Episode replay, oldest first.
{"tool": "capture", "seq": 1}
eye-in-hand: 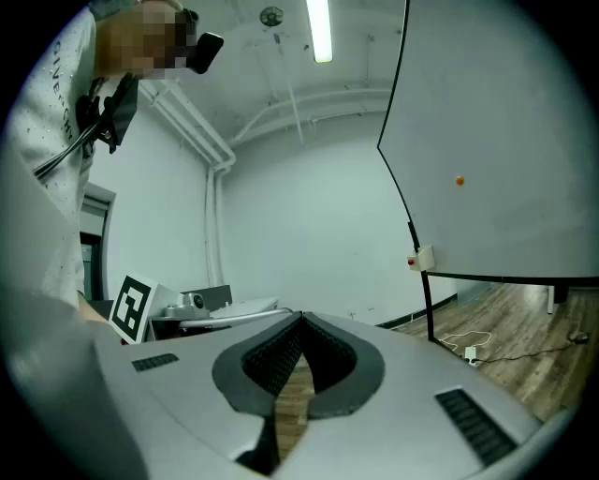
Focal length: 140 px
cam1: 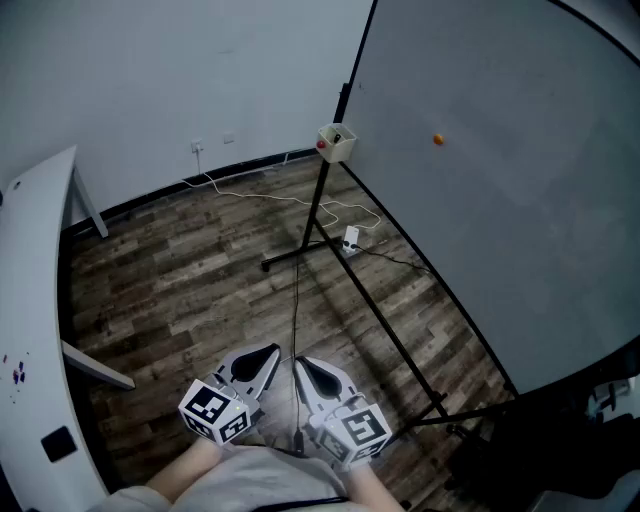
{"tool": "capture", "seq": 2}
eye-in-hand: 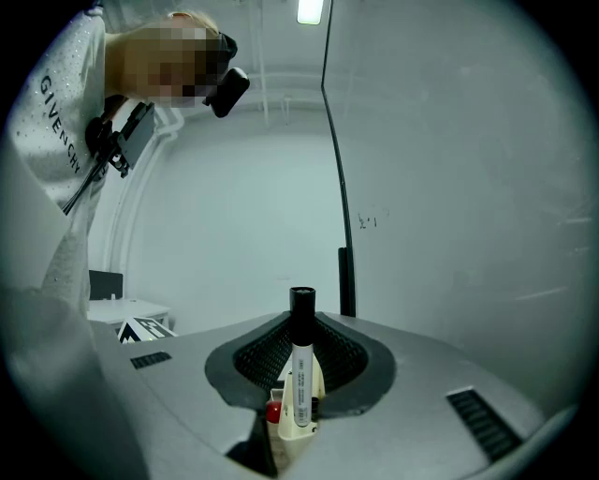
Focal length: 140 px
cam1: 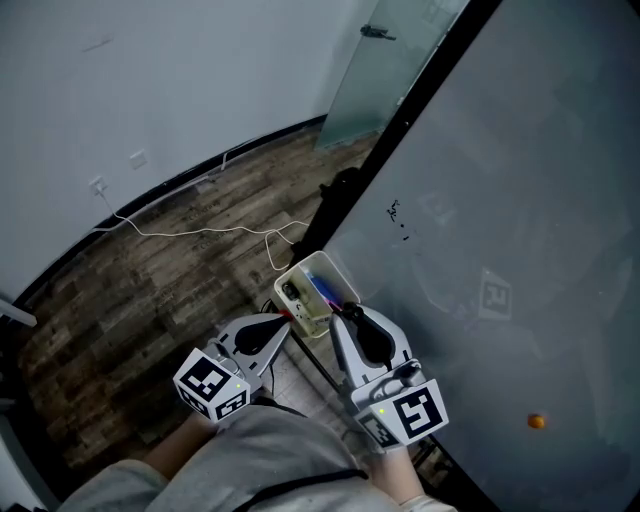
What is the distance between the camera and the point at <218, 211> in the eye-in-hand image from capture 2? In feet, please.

approximately 4.4 feet

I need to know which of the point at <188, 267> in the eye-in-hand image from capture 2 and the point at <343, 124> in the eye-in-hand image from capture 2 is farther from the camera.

the point at <188, 267> in the eye-in-hand image from capture 2

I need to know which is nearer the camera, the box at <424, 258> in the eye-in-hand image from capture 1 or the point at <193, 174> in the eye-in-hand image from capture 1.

the box at <424, 258> in the eye-in-hand image from capture 1

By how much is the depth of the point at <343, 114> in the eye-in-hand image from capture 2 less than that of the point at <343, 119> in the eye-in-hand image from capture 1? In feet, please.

6.8 feet

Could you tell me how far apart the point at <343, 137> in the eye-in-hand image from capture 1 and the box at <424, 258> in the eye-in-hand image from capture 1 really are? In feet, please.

approximately 8.3 feet

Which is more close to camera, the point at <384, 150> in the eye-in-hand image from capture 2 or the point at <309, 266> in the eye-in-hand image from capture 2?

the point at <384, 150> in the eye-in-hand image from capture 2

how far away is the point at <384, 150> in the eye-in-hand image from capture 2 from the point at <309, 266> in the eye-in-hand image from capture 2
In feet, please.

approximately 4.1 feet

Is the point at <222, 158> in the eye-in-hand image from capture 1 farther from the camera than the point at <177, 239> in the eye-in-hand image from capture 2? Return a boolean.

true

